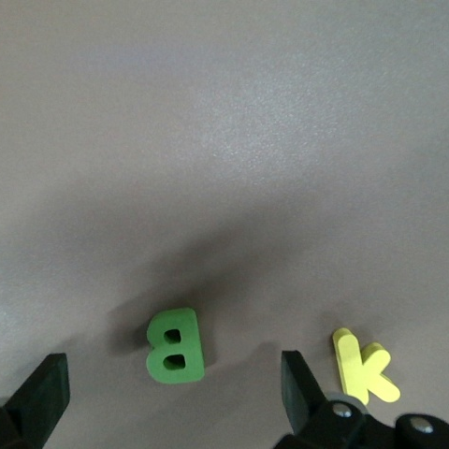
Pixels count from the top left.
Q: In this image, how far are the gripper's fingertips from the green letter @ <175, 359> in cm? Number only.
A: 0.1
